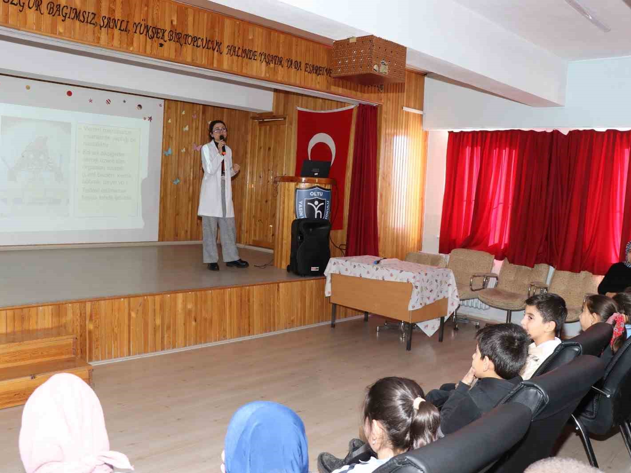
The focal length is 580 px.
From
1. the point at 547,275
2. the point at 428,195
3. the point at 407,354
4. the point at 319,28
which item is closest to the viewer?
the point at 319,28

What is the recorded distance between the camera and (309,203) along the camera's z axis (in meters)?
6.59

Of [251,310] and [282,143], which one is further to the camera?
[282,143]

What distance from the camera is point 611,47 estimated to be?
218 inches

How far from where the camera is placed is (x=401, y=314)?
551 centimetres

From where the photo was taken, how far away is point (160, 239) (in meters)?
8.91

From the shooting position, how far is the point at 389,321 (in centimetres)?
660

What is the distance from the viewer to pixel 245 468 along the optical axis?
72.5 inches

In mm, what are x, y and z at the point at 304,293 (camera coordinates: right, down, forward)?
(-119, 618, 6259)

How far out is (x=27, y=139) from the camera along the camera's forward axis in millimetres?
7453

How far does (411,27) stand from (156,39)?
2037 mm

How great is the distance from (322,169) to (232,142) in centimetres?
327

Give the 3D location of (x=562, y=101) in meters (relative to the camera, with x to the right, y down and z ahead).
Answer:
(2.68, -1.46, 6.29)

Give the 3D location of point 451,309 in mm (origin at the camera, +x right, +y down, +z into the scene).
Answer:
(1397, 756, 5974)

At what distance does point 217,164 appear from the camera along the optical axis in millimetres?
6410

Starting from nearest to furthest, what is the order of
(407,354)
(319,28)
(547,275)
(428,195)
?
(319,28), (407,354), (547,275), (428,195)

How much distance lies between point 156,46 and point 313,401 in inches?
120

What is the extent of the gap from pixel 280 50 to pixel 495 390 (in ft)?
13.7

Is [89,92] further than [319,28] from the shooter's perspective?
Yes

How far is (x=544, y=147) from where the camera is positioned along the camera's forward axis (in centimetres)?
654

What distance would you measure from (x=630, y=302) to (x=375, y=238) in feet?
12.0

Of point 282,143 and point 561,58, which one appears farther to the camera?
point 282,143

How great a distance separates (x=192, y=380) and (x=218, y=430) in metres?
0.93
